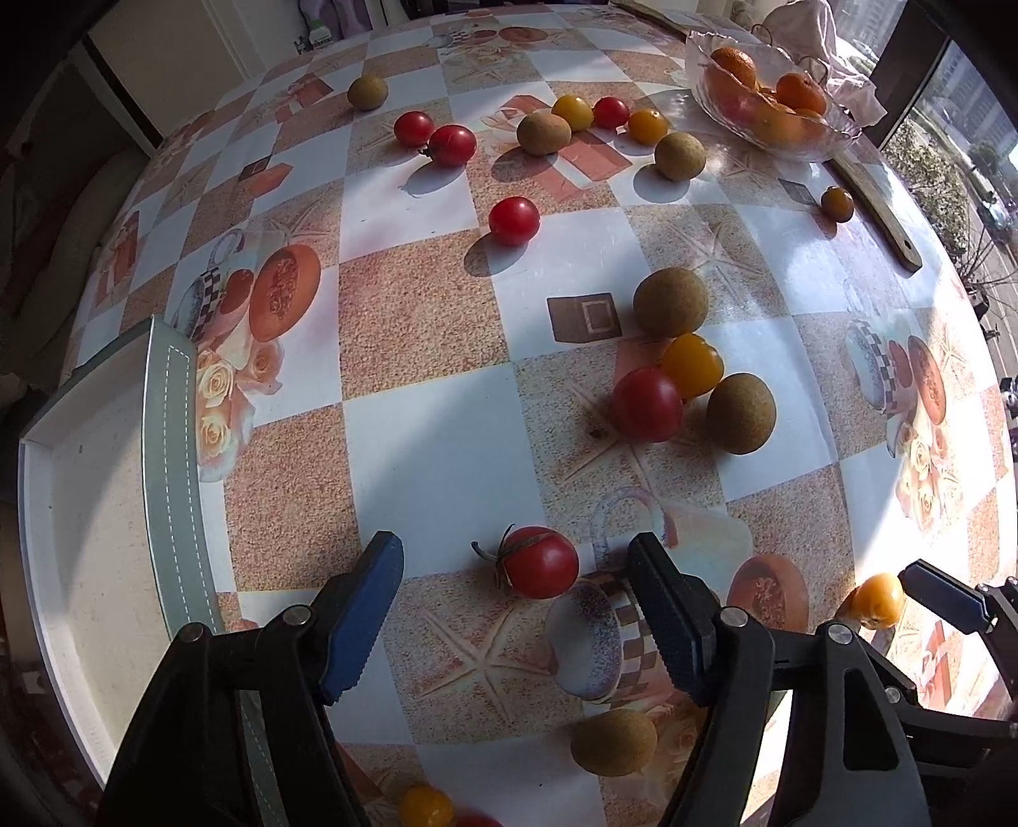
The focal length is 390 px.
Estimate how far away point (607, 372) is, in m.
0.13
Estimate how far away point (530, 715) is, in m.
0.11
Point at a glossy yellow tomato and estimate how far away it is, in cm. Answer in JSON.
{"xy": [691, 363], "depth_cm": 11.5}
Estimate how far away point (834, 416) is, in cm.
12.4
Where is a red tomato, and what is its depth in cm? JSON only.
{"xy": [644, 397], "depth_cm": 11.1}
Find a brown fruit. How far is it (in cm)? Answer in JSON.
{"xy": [669, 299], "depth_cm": 11.7}
